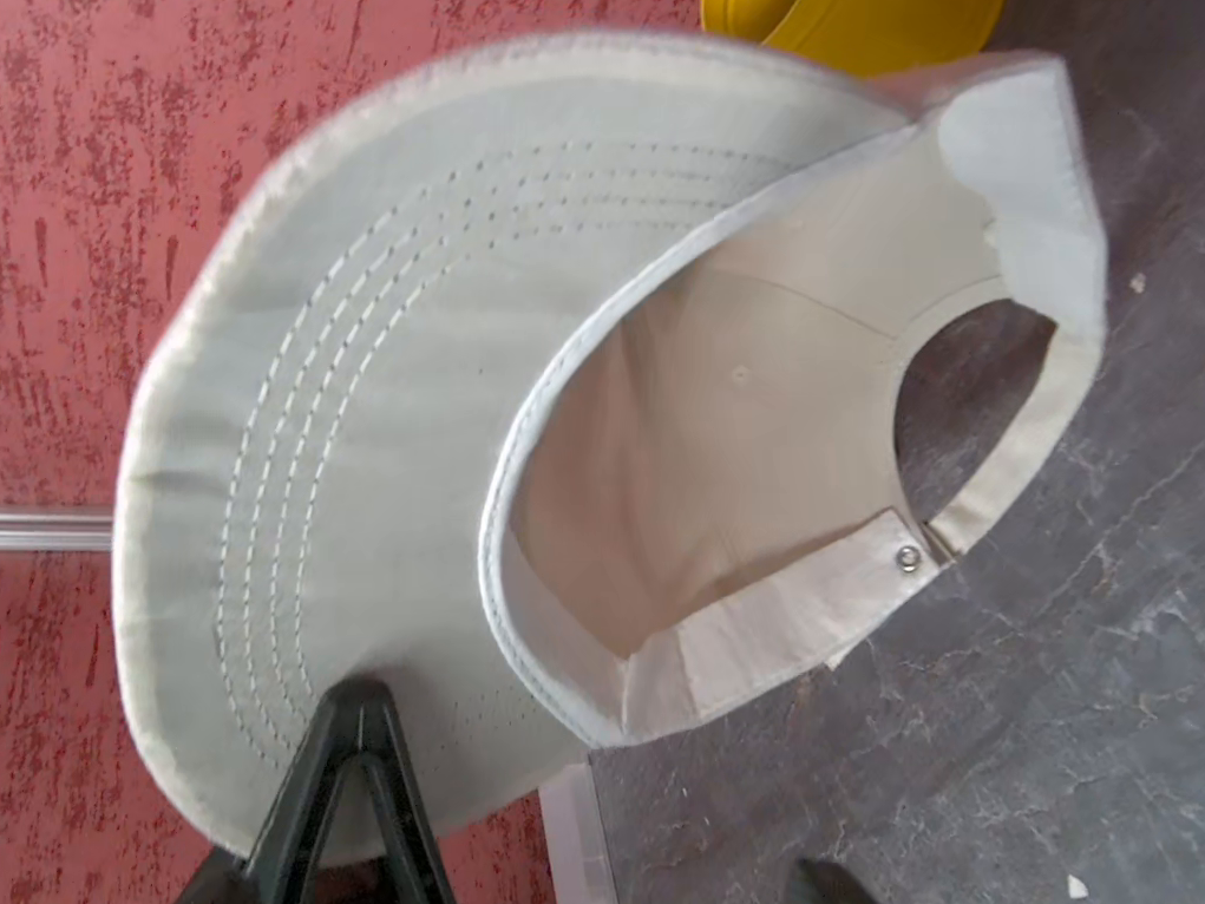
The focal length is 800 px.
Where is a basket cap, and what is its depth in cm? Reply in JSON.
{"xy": [513, 428], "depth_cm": 15.8}
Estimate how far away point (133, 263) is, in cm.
61.2
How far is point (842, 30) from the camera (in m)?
0.377
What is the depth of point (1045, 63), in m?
0.168
